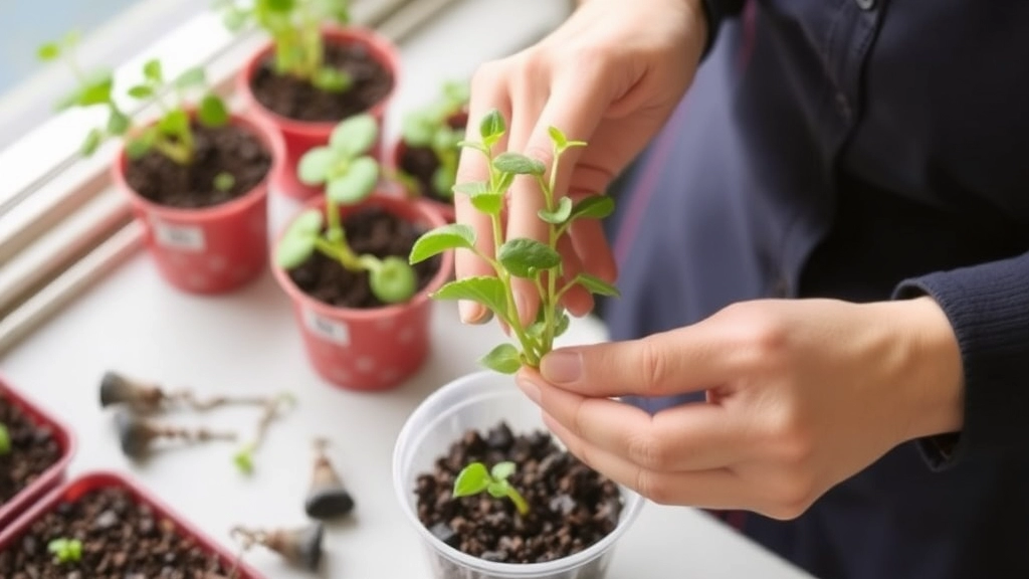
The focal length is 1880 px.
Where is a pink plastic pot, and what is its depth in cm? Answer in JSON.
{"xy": [369, 329], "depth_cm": 89.2}
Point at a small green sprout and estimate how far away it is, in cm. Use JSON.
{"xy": [519, 248], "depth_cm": 70.5}
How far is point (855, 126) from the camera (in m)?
0.83
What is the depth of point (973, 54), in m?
0.78
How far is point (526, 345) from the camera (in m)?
0.76
